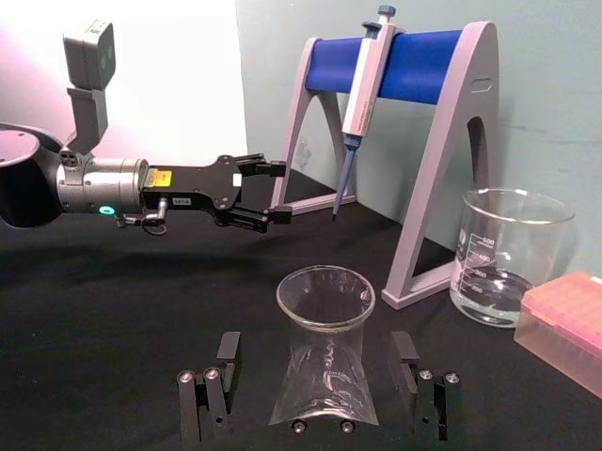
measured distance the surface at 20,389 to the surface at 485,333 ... 41.3cm
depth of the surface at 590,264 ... 36.1cm
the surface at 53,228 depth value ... 58.5cm
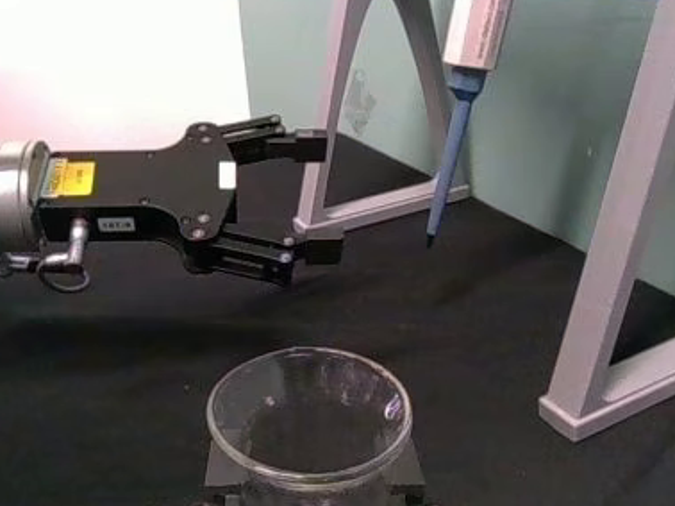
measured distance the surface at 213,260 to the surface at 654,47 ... 21.6cm
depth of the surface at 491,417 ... 37.5cm
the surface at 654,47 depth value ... 30.6cm
